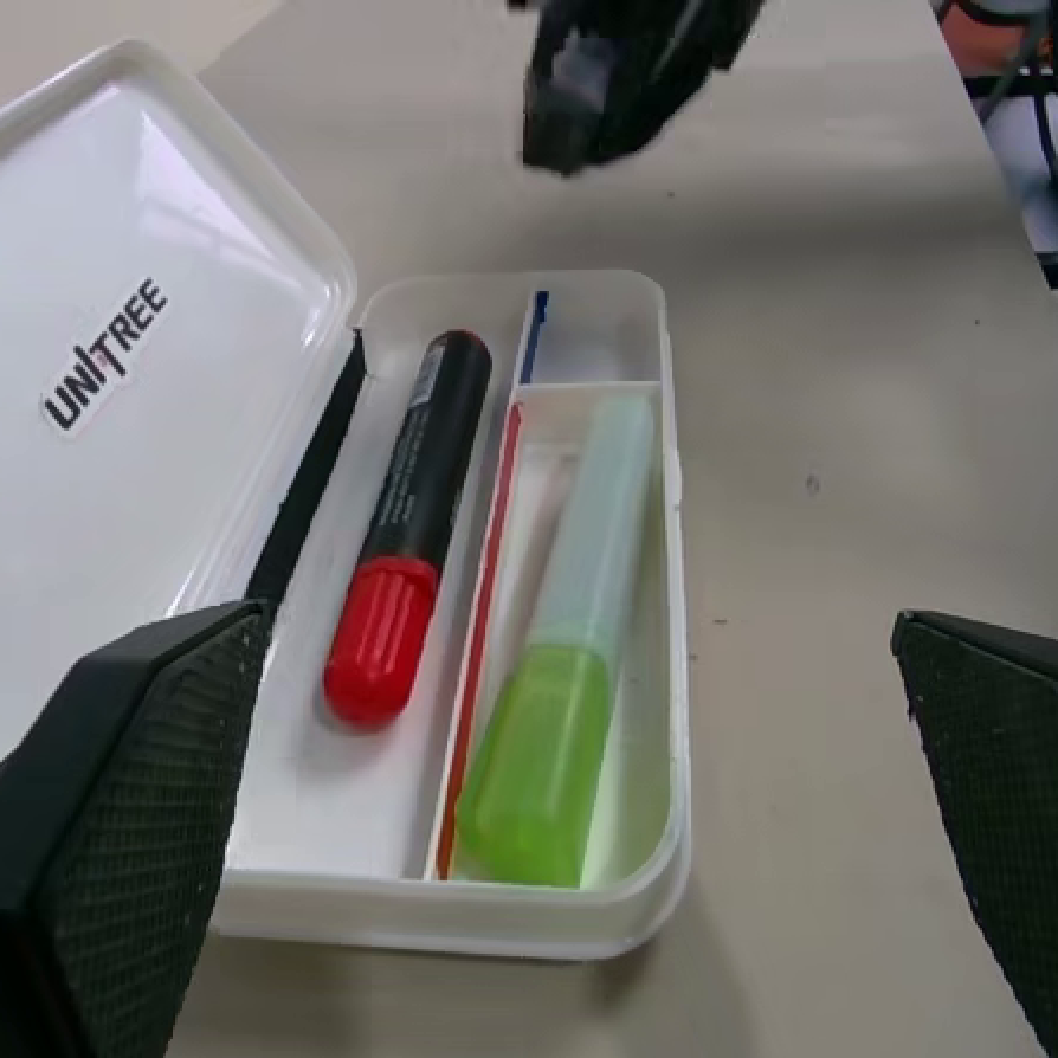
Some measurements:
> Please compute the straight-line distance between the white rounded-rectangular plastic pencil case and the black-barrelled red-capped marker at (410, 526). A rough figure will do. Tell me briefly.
Straight line: 78 mm.
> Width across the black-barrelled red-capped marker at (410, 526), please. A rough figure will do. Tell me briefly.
About 17 mm, judging by the image.
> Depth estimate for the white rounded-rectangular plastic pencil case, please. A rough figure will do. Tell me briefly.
Depth: 180 mm.
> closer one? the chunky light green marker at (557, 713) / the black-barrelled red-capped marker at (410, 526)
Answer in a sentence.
I'd say the chunky light green marker.
